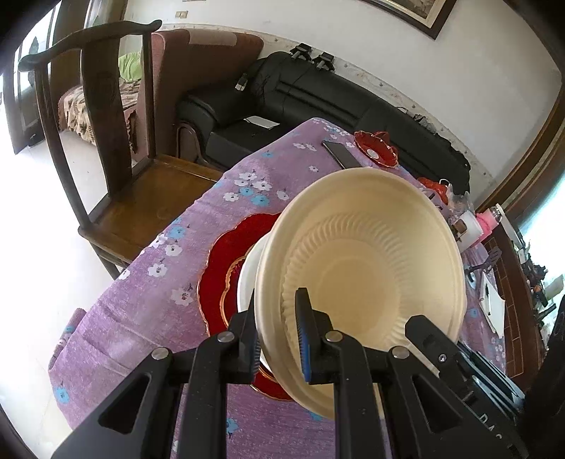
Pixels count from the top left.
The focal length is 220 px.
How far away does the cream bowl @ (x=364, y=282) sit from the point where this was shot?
approx. 5.7 inches
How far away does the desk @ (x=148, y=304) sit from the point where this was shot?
approx. 6.8 inches
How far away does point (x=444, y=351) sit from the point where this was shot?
approx. 2.9 inches
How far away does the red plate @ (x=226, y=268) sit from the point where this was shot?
approx. 7.7 inches
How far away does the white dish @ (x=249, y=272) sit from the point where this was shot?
approx. 5.7 inches
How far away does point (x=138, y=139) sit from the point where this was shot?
approx. 41.3 inches
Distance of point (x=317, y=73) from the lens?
approx. 45.5 inches
